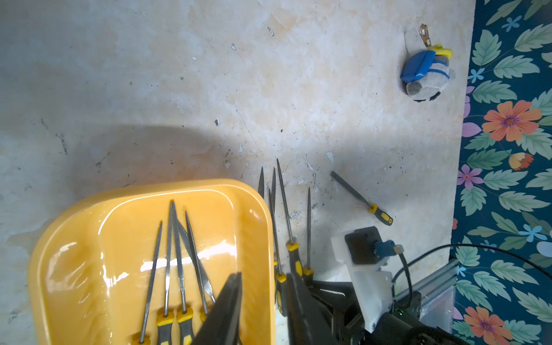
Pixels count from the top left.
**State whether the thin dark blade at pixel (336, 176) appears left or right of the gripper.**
Right.

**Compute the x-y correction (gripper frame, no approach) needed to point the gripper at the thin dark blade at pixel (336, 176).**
Right by 10.7 cm; down by 5.5 cm.

